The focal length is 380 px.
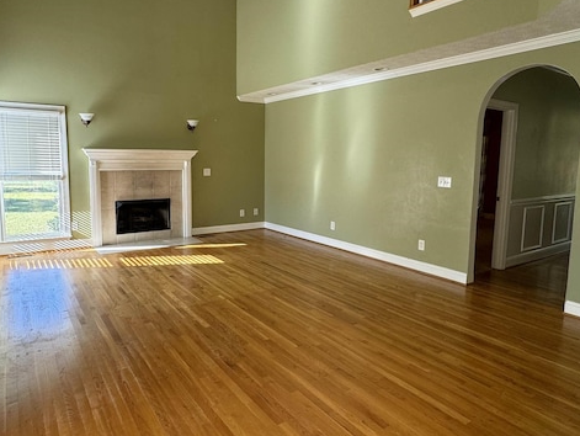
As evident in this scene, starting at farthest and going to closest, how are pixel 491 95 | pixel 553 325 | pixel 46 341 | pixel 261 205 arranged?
pixel 261 205 → pixel 491 95 → pixel 553 325 → pixel 46 341

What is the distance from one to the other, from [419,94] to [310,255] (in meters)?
2.72

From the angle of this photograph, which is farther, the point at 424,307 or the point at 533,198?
the point at 533,198

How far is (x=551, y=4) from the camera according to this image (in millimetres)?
3066

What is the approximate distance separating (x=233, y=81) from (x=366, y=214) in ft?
12.2

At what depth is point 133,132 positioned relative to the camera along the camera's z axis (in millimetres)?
6316

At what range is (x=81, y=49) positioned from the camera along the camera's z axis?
5.67 metres

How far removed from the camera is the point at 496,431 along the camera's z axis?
2.20 meters

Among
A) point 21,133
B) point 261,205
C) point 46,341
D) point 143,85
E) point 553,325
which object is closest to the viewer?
point 46,341

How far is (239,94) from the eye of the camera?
725 centimetres

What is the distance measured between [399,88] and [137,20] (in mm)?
4408

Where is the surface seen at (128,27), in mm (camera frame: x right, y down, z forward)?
(-2670, -3144, 6031)

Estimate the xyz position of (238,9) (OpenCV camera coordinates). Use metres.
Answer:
(-0.99, -3.98, 7.05)

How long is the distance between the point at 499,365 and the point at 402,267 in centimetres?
244

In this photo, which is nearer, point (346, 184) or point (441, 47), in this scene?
point (441, 47)

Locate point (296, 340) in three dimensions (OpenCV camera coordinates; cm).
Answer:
(4, 99, 317)

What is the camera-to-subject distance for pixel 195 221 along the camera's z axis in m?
7.20

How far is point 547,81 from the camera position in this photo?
17.7 feet

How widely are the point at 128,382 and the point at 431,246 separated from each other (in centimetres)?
385

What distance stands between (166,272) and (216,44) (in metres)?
4.47

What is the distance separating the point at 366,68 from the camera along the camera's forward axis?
4980 mm

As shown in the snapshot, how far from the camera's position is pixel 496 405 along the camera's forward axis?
2.43 m

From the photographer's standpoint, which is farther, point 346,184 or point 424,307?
point 346,184
